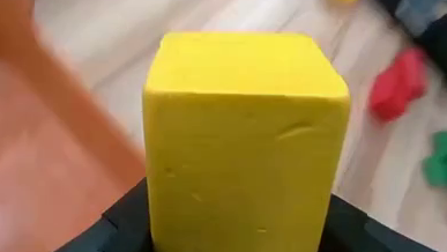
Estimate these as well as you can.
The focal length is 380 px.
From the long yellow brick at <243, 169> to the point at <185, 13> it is 13 inches.
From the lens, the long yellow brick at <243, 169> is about 2 inches away.
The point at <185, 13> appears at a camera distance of 14 inches.
